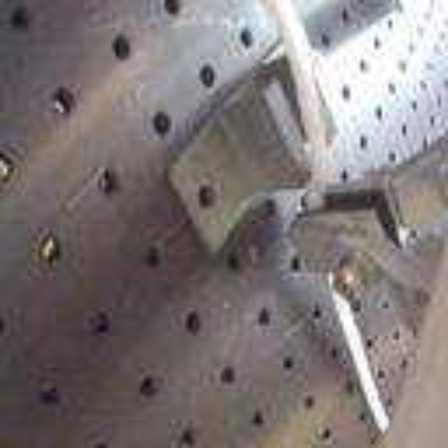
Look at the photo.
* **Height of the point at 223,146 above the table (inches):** 0.0
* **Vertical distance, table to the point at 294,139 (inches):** 1.1
